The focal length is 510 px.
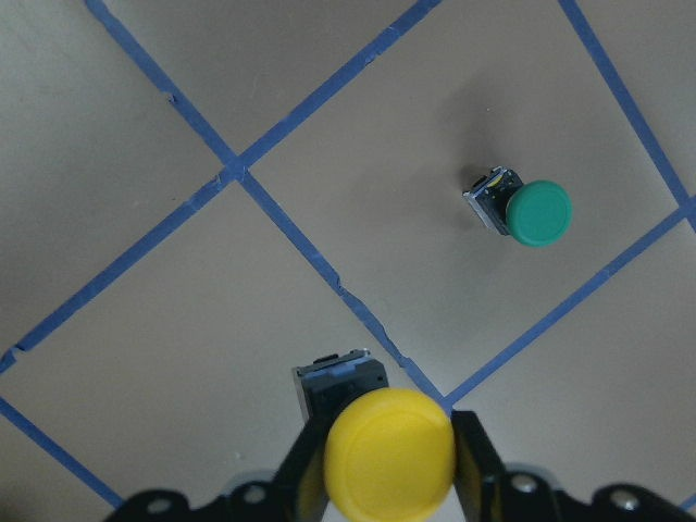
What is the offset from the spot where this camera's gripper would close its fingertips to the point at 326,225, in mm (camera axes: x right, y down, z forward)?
(-28, -82, 191)

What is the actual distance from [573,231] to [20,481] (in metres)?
0.451

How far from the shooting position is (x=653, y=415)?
16.47 inches

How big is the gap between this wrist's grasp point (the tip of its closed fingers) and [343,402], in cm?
2.4

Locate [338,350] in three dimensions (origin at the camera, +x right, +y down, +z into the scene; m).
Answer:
(-0.009, 0.066, 0.375)

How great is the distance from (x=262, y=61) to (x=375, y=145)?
0.295ft

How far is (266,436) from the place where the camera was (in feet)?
1.267

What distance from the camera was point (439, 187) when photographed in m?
0.353

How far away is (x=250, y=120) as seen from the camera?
12.97 inches

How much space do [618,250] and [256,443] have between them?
310 millimetres

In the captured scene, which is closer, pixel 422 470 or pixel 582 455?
pixel 422 470

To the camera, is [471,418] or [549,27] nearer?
[471,418]

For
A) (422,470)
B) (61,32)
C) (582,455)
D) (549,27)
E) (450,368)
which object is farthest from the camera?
(582,455)

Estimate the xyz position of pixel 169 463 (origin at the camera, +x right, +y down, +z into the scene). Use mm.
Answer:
(-137, 154, 383)

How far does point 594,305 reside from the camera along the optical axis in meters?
0.387

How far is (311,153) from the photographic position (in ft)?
1.111

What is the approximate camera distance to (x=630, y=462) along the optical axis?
0.427 metres

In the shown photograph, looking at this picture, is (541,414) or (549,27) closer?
(549,27)

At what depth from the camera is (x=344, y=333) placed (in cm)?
37.2

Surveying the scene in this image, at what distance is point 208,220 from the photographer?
342 millimetres

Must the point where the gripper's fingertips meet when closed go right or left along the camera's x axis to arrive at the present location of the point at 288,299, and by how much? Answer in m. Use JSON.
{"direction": "left", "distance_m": 0.056}

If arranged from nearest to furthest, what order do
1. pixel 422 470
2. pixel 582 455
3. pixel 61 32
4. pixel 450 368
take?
pixel 422 470 < pixel 61 32 < pixel 450 368 < pixel 582 455

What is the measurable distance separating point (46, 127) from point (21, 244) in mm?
79

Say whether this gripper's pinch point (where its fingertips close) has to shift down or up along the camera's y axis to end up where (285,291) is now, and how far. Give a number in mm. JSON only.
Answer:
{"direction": "up", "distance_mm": 36}

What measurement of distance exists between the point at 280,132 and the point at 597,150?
22.3 cm

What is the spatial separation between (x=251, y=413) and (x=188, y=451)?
2.23 inches

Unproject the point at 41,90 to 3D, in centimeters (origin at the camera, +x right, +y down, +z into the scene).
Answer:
(-19.2, -10.6, 31.3)
